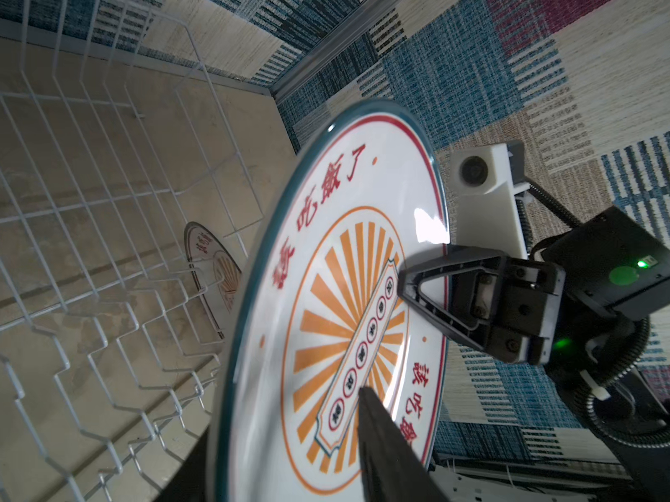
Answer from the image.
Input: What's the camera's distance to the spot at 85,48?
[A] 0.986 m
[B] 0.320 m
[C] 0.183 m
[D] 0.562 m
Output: [B]
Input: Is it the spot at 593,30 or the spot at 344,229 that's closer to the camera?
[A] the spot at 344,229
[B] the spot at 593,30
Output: [A]
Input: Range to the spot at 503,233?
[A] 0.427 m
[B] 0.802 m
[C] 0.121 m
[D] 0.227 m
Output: [D]
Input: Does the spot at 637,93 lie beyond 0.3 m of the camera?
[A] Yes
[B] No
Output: [A]
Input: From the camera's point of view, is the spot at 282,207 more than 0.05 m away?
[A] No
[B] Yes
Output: [B]
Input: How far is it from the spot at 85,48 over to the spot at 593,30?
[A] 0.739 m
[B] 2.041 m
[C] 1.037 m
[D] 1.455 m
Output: [A]
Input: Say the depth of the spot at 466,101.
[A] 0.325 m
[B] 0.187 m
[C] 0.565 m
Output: [C]
